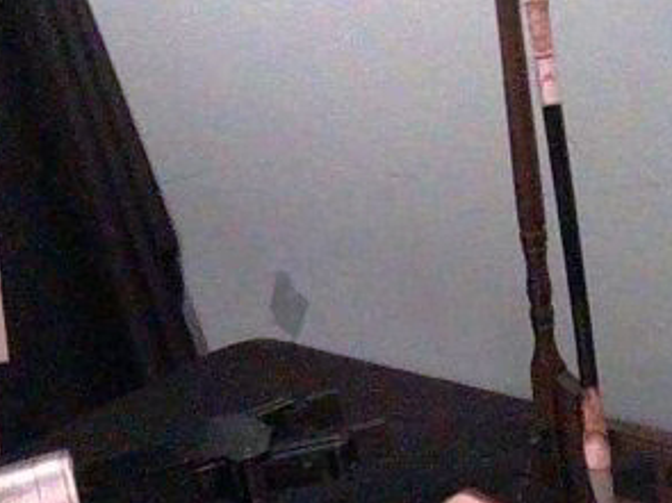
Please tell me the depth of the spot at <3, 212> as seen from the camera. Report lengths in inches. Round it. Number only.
39
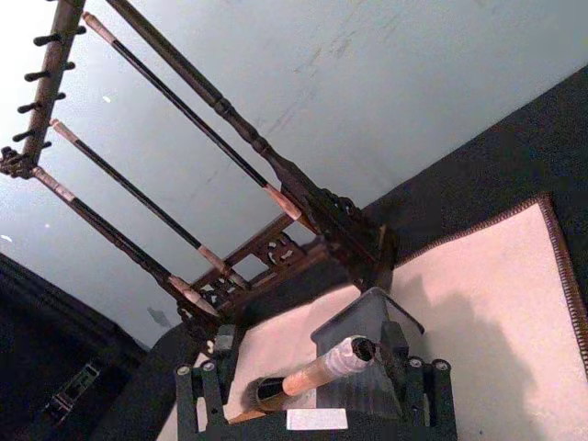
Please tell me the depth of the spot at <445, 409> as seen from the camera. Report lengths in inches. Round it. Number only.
5
